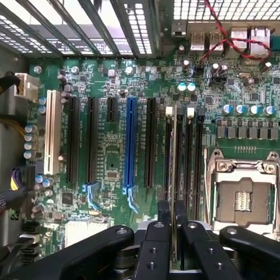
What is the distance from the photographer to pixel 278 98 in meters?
0.221

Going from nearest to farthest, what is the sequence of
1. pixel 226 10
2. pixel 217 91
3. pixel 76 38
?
pixel 226 10 → pixel 76 38 → pixel 217 91

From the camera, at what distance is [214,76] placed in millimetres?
229

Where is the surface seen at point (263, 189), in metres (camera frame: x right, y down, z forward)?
(0.122, 0.049, 0.220)

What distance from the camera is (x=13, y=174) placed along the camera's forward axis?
22.3cm

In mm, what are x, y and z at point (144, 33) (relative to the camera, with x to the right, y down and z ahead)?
(4, -85, 184)

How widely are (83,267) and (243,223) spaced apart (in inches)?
7.44

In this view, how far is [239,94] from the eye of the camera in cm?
22.6

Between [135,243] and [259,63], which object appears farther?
[259,63]

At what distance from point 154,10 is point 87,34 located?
6.9 centimetres

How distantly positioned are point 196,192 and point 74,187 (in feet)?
0.416

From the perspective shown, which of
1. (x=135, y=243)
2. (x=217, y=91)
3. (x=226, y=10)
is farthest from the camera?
(x=217, y=91)

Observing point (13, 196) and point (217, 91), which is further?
point (217, 91)

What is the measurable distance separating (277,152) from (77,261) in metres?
0.214

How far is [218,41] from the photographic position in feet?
0.705

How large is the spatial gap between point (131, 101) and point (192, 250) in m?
0.168

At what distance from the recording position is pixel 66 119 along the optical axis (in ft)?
0.813

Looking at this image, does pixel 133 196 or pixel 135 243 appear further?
pixel 133 196

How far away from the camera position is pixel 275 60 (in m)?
0.223

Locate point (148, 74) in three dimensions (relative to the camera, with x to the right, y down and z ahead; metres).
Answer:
(0.009, -0.068, 0.239)

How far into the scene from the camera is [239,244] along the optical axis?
0.307 feet

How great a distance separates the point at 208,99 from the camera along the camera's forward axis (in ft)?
0.754

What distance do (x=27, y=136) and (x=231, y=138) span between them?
21.0 cm
